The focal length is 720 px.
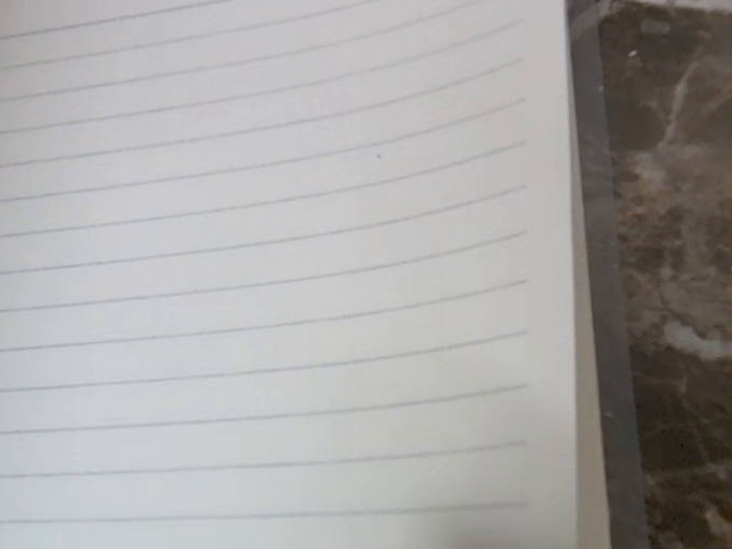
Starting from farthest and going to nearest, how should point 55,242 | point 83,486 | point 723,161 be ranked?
point 55,242 > point 83,486 > point 723,161

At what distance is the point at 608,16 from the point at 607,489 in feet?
0.308

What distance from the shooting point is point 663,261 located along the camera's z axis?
0.134 metres

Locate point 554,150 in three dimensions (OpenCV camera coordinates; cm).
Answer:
(4.0, -2.4, 14.6)

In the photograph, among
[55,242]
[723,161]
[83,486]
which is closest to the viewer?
[723,161]

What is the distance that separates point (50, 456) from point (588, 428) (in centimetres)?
11.2

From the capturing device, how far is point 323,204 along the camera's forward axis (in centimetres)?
15.8

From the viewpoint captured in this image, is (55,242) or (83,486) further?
(55,242)

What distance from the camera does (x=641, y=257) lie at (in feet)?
0.446

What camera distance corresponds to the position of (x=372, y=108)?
0.162m

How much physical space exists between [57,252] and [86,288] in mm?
13

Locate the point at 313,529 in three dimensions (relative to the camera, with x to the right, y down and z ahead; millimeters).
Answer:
(-9, 45, 138)

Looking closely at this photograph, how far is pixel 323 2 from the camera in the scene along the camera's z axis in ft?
0.580

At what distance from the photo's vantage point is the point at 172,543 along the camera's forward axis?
0.146 metres

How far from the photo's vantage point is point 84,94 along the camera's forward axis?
0.625 ft

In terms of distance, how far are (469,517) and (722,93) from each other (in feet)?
0.307

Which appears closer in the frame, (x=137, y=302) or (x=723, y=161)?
(x=723, y=161)

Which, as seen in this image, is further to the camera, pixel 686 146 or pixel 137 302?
pixel 137 302

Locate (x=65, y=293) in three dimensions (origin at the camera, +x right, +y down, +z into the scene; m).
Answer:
(-0.066, 0.004, 0.172)

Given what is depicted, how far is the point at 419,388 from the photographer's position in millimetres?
140

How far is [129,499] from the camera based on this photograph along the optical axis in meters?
0.152

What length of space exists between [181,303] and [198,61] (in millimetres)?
59
